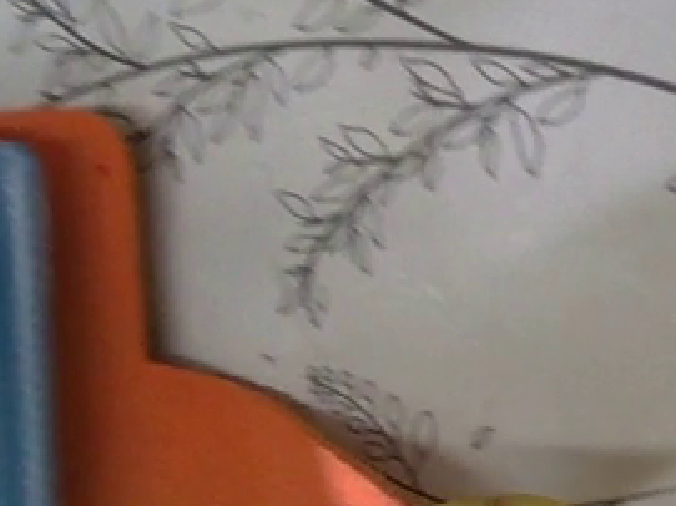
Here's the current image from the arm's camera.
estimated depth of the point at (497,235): 10.1 centimeters
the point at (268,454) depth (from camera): 11.4 centimeters
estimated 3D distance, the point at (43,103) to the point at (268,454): 5.3 centimeters
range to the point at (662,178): 9.1 centimeters
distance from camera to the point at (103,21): 12.3 centimeters
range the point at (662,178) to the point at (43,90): 7.9 centimeters
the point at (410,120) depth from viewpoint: 10.4 centimeters
